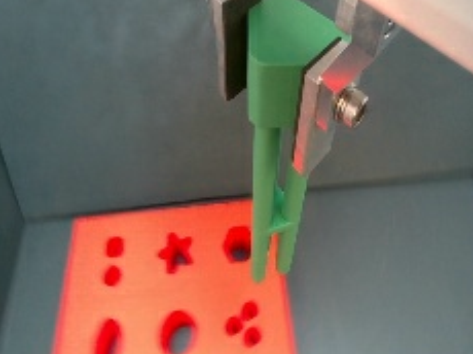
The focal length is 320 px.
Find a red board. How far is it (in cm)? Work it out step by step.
Pixel: (165, 332)
Edges: (58, 322), (290, 322)
Span in pixels = 290 - 58 = 232 px
Physical span ~ 23.6 cm
Distance from the camera = focal length * physical span / span in pixels = 320 * 23.6 / 232 = 32.6 cm
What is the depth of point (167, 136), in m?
0.414
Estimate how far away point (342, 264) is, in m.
0.412
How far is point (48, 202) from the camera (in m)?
0.417
